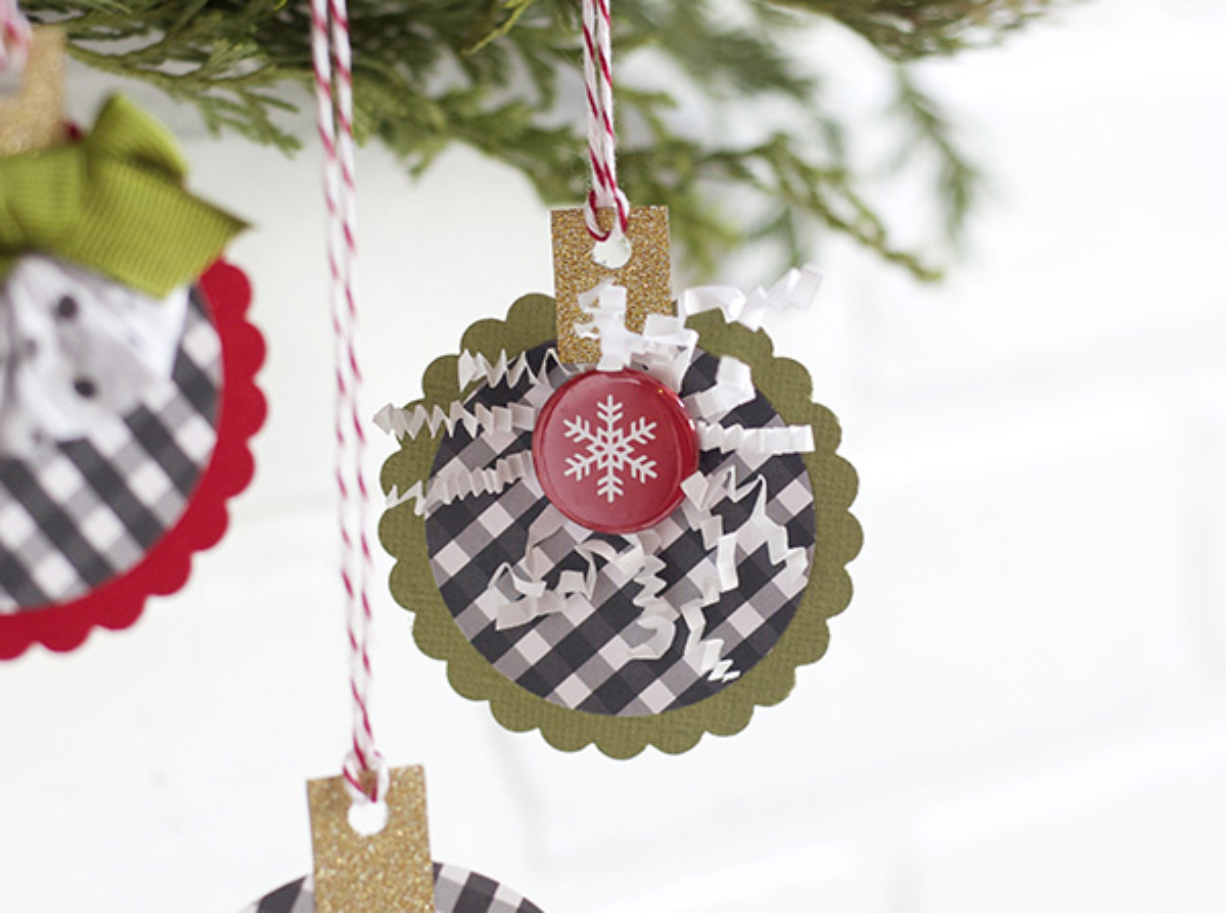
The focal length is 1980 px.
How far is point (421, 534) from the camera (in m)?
0.314
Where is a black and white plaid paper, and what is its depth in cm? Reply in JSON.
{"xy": [614, 615], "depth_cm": 31.4}
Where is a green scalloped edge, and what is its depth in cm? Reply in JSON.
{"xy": [667, 724], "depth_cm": 31.5}
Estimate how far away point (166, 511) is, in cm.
29.4
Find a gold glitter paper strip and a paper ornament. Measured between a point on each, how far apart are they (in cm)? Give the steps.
Gold glitter paper strip: at (589, 274), depth ≈ 30.5 cm
Paper ornament: at (622, 519), depth ≈ 30.8 cm
Offset across the image ≈ 3.8 cm
Depth offset = 30.8 − 30.5 = 0.3 cm
Distance = √(offset across the image² + depth offset²) = √(3.8² + 0.3²) = 3.8 cm
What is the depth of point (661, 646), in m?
0.314
